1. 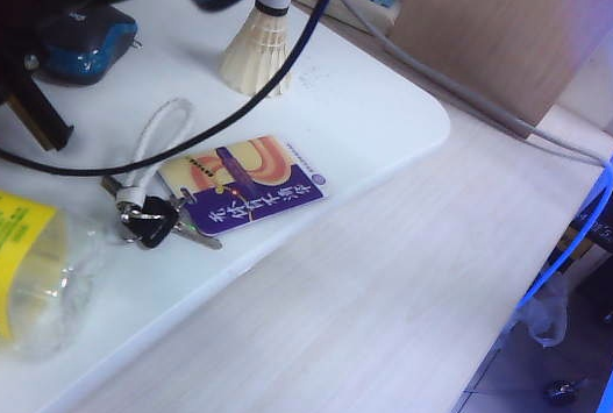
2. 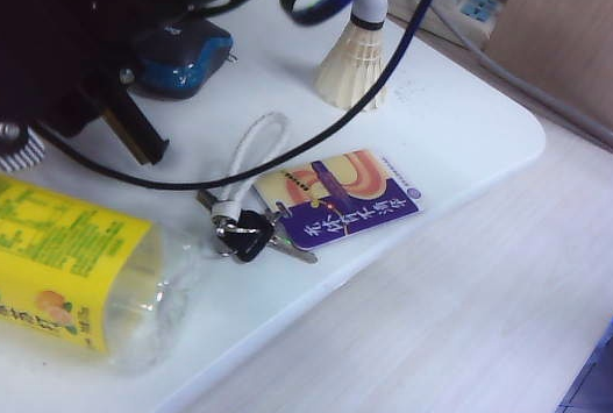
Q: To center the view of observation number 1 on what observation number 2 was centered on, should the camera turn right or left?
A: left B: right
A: A
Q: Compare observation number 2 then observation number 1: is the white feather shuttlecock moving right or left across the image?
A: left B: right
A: A
